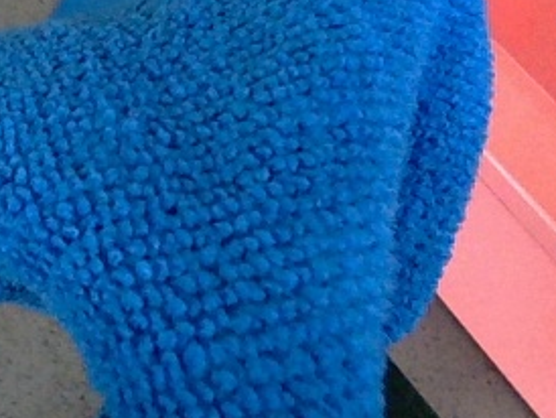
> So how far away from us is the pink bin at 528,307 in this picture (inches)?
Roughly 17.5 inches.
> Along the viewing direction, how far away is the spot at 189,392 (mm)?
Depth: 66 millimeters.
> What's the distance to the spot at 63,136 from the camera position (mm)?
76 millimeters from the camera.
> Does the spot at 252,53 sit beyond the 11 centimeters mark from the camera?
No.
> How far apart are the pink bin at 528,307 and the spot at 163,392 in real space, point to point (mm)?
Roughly 403 millimeters in a straight line.
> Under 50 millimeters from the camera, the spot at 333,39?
No.
